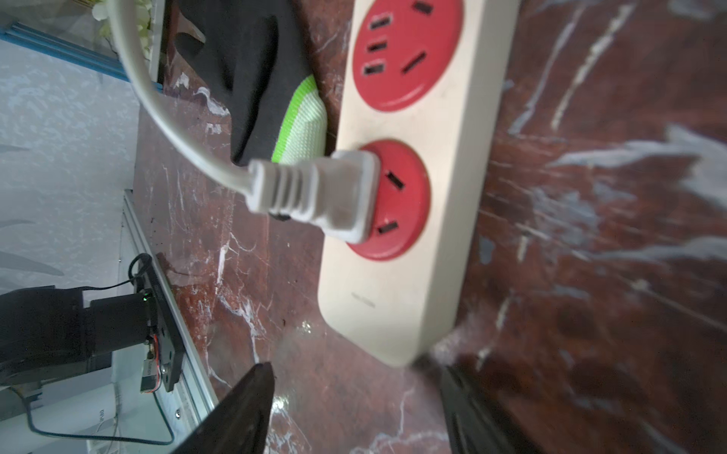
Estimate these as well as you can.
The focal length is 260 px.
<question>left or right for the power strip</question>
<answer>right</answer>
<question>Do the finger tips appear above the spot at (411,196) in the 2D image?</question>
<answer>no</answer>
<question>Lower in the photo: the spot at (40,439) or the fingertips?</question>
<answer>the spot at (40,439)</answer>
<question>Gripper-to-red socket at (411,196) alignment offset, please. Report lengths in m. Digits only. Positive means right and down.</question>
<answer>+0.02, -0.06</answer>
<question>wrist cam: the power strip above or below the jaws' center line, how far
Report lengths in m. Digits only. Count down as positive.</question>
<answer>-0.03</answer>
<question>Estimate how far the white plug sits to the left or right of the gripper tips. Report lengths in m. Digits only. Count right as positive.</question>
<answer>-0.01</answer>
